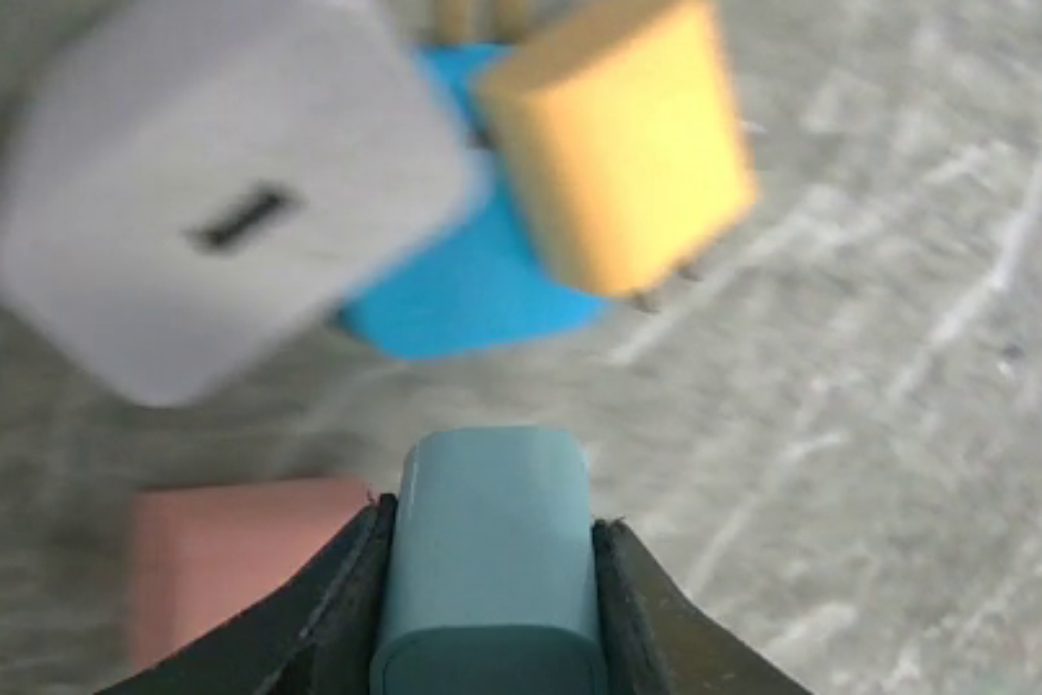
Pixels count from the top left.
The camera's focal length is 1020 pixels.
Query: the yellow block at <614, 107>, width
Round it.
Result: Around 4 centimetres across.
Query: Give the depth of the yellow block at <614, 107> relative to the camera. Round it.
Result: 17 centimetres, roughly.
